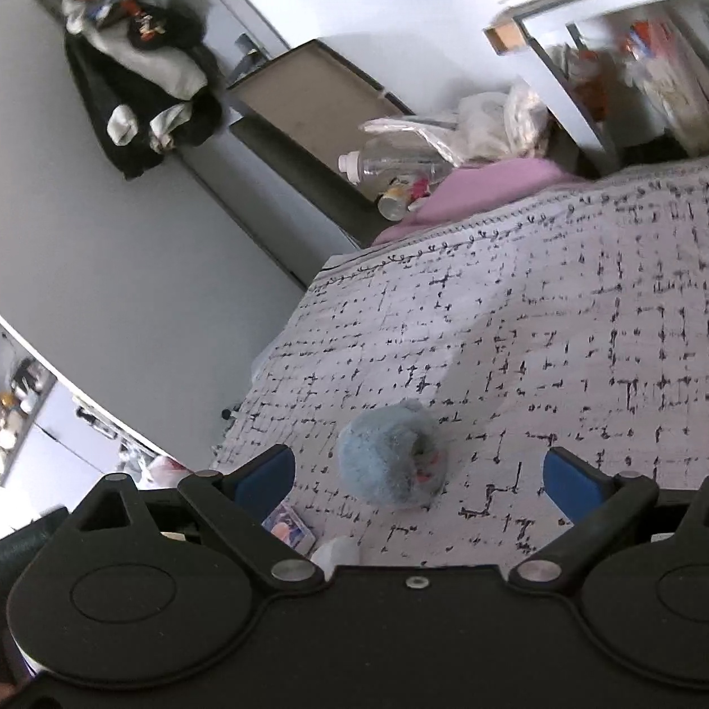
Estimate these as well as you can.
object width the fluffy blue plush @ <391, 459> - 80 mm.
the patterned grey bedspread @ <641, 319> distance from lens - 296 mm.
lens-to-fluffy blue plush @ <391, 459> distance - 285 mm.
